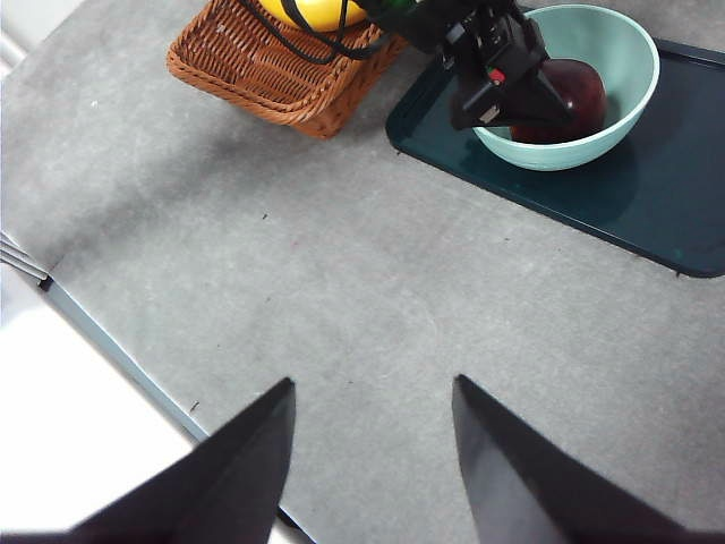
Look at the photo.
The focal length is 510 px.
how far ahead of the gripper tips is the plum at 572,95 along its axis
It's 23.0 cm.
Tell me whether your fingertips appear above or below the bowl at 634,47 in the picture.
In the picture, the fingertips are below the bowl at 634,47.
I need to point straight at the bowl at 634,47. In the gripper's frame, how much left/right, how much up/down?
Shift 16.6 cm right and 8.7 cm up.
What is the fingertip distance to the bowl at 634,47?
31.3 cm.
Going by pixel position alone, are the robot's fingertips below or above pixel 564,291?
In the image, the robot's fingertips are below pixel 564,291.
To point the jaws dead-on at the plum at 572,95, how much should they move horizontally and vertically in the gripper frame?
It's 12.4 cm right and 5.8 cm up.
